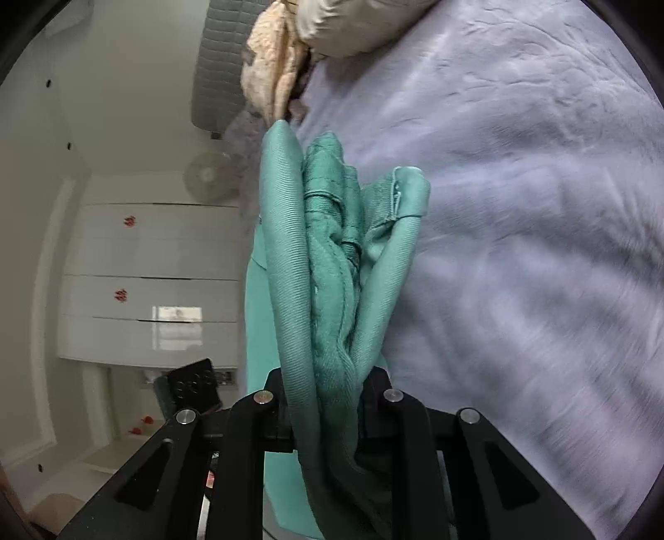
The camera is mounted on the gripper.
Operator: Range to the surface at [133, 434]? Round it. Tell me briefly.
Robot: The surface at [133, 434] sits 76 inches from the camera.
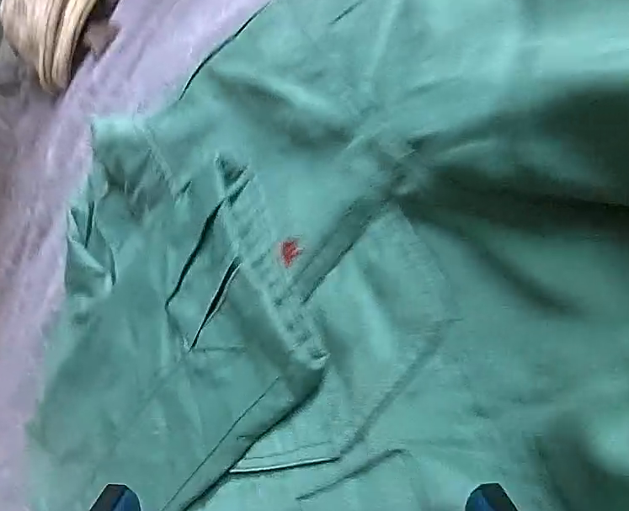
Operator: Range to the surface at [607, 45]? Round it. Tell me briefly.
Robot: The surface at [607, 45] sits 5 inches from the camera.
